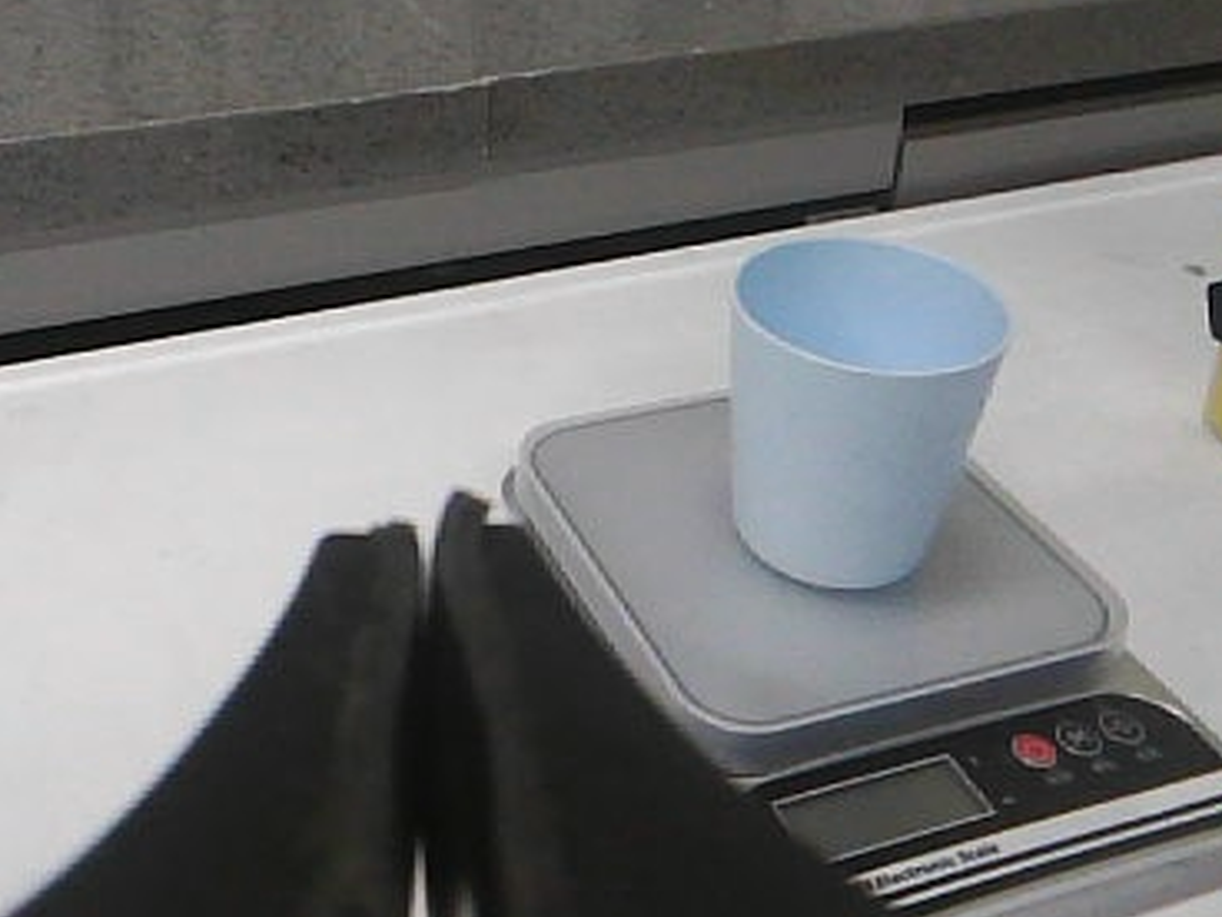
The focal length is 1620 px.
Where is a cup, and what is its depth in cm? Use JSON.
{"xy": [865, 340], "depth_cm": 49.0}
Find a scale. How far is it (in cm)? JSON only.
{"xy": [954, 732], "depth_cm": 44.8}
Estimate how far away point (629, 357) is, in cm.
65.2
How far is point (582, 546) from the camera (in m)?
0.492
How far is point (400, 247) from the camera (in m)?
0.689
